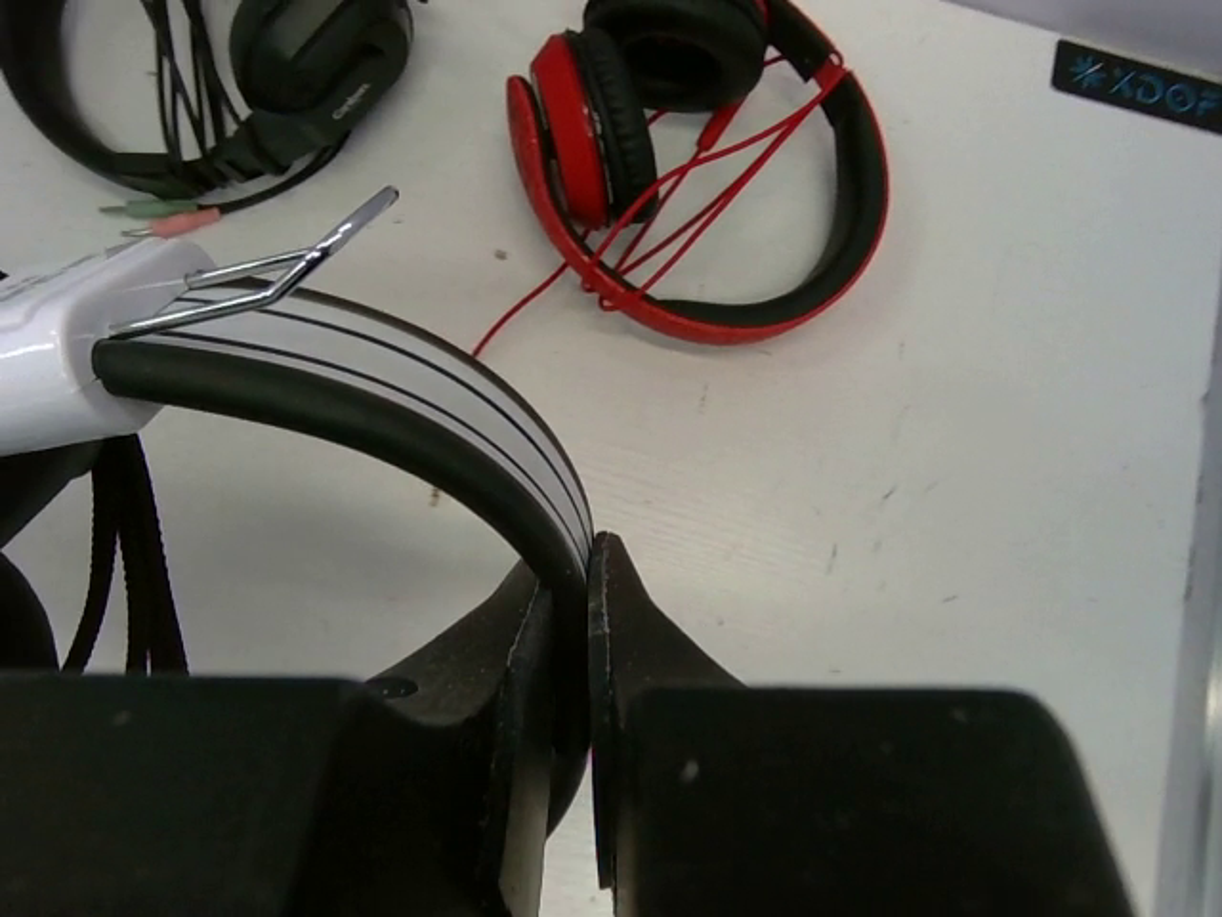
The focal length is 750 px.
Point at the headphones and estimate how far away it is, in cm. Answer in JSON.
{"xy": [663, 56], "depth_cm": 35.7}
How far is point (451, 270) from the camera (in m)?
0.384
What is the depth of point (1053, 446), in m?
0.392
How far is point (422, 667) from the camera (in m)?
0.081
